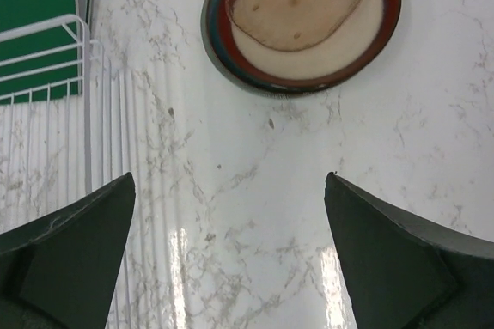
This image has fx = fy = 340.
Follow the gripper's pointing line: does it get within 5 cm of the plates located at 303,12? no
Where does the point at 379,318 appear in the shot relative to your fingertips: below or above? In the shot, the point at 379,318 is below the fingertips.
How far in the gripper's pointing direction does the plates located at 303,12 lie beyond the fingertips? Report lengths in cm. It's 27.8 cm.
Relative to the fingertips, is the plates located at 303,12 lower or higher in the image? The plates located at 303,12 is higher in the image.
